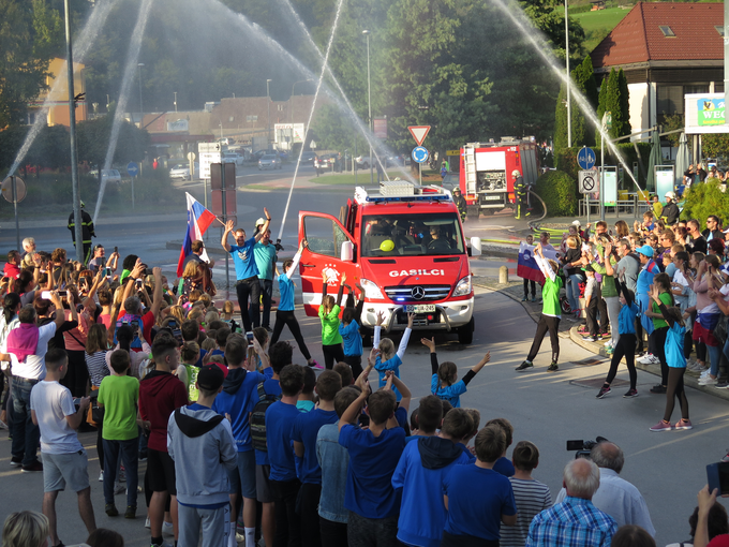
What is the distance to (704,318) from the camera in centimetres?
1116

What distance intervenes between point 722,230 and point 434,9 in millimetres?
41519

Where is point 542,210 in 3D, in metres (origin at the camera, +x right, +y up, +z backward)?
(7.95, 2.79, -37.00)

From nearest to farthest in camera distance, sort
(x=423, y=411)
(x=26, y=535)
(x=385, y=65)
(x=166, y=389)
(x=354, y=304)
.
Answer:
(x=26, y=535), (x=423, y=411), (x=166, y=389), (x=354, y=304), (x=385, y=65)

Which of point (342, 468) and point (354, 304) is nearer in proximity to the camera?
point (342, 468)

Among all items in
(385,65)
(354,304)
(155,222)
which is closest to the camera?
(354,304)

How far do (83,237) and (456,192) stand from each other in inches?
610

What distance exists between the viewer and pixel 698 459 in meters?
8.76

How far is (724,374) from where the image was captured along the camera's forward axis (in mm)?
11320

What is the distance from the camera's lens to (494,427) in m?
4.99

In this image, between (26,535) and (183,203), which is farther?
(183,203)

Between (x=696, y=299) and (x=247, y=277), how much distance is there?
7686 mm

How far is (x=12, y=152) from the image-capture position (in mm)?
51219

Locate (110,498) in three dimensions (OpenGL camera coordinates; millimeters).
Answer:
(-2342, -2075, -7672)

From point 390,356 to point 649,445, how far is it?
323 cm

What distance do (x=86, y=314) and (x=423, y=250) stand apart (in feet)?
21.4

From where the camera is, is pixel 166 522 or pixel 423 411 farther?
pixel 166 522

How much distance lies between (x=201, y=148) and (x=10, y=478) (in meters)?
17.6

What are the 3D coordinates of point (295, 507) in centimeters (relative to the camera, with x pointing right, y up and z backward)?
(-52, -176, -624)

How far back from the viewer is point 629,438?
951cm

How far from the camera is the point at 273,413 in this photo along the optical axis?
20.0ft

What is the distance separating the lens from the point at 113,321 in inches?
385

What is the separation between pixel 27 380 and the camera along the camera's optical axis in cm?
864
